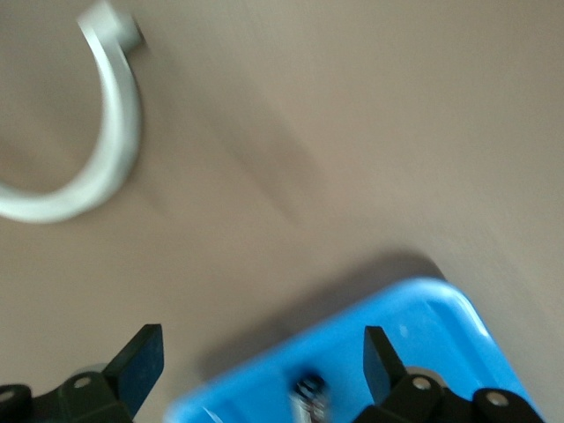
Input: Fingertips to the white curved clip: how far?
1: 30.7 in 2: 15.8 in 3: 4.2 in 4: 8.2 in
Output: 4: 8.2 in
